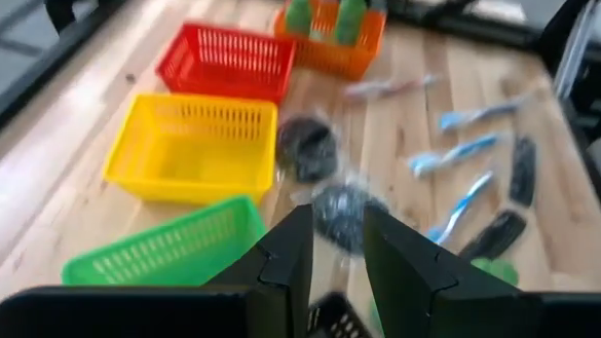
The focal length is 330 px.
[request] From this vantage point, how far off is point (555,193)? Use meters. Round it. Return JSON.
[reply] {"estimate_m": 0.41}
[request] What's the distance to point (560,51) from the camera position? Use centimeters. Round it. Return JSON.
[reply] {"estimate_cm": 56}
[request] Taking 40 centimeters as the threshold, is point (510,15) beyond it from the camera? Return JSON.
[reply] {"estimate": true}
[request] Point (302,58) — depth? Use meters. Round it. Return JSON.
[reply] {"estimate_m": 0.48}
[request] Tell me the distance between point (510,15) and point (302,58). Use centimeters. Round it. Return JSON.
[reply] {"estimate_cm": 47}
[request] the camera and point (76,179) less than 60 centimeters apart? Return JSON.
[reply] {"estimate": true}
